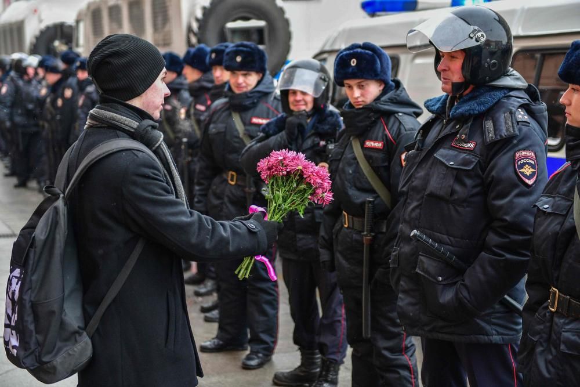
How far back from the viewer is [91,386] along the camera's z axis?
2602 mm

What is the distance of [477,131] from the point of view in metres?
3.04

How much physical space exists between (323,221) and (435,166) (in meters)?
1.30

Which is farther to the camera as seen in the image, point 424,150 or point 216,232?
point 424,150

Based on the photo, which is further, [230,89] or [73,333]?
[230,89]

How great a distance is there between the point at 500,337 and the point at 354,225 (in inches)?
46.5

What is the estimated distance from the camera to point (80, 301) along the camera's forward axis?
2.55 metres

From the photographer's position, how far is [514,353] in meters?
3.08

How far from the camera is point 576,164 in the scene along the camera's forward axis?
2518 millimetres

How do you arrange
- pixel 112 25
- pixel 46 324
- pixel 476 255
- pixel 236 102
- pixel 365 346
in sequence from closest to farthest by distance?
1. pixel 46 324
2. pixel 476 255
3. pixel 365 346
4. pixel 236 102
5. pixel 112 25

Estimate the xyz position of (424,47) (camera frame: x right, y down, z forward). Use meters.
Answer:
(0.82, -0.88, 4.48)

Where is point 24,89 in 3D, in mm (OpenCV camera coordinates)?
(-5028, -1963, 13930)

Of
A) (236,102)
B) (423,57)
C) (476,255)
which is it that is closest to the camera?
(476,255)

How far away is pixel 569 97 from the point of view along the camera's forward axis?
2.61m

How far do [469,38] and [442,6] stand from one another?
429cm

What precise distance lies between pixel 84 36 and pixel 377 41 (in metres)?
10.5

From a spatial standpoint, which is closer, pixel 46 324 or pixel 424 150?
pixel 46 324

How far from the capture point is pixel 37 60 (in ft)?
52.6

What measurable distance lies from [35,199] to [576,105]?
10731 mm

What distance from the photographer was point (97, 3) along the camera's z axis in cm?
1531

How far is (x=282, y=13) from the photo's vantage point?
38.4 ft

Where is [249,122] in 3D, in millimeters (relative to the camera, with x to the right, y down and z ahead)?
(-301, -528, 5500)

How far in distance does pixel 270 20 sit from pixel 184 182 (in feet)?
15.3
